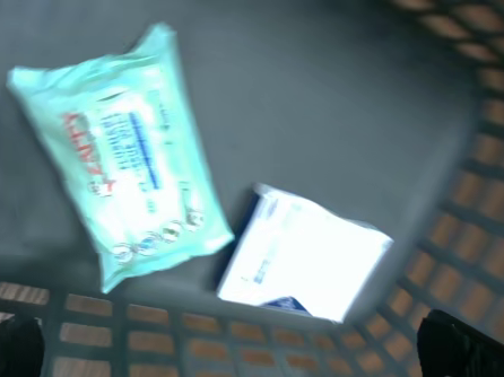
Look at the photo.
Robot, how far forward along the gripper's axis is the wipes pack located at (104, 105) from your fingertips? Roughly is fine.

About 113 mm

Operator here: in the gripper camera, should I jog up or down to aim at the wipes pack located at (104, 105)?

Up

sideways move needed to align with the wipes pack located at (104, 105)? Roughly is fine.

63 mm to the left

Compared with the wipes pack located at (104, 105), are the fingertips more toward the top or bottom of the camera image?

Bottom

